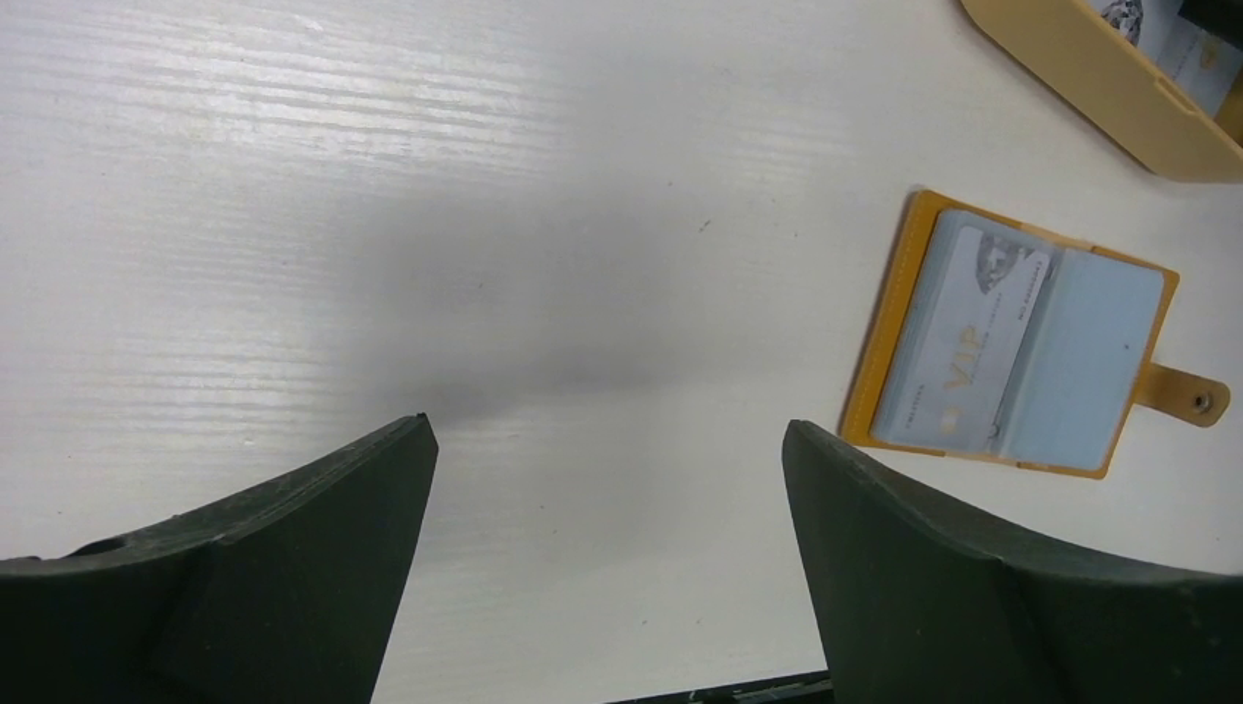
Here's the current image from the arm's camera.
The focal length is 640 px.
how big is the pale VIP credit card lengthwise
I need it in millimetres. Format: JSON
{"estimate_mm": 93}
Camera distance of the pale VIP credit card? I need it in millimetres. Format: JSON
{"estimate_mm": 255}
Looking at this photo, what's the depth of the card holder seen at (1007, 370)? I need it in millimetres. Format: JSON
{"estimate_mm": 268}
